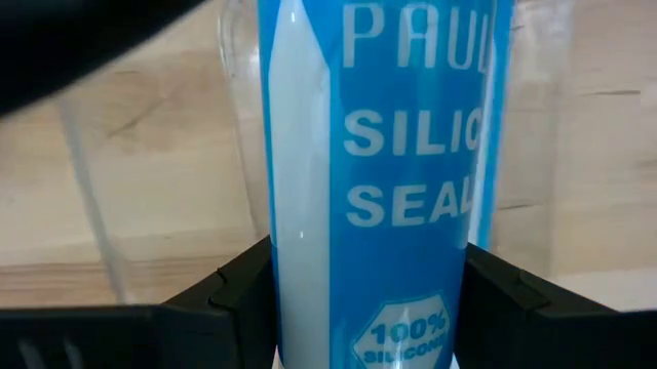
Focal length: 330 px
Along the camera's viewing axis, pixel <161, 172> is 0.172 meters out.
When pixel <554, 279> and pixel <478, 256> are compared by camera distance, the farther is pixel <554, 279>.
The distance of pixel <161, 172> from pixel <554, 279> is about 0.212 meters.
The 3D distance between pixel <410, 337> and pixel <478, 256> comes to 0.028 meters.
